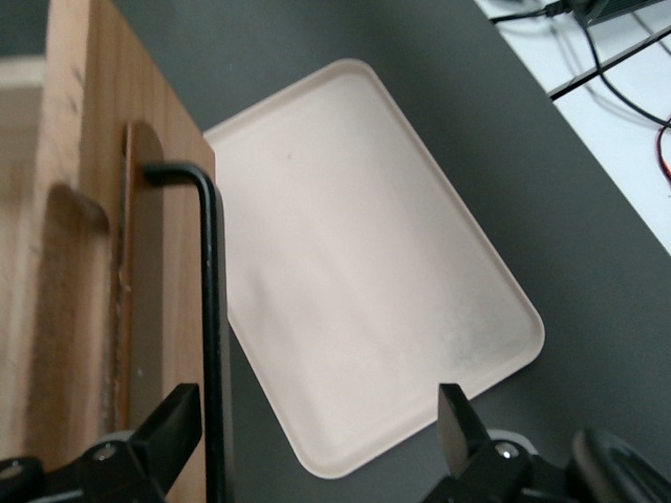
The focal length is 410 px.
So which is further, pixel (342, 335) or the black handle at (211, 315)? -> pixel (342, 335)
Give the pixel coordinates of the tray. -> (356, 253)
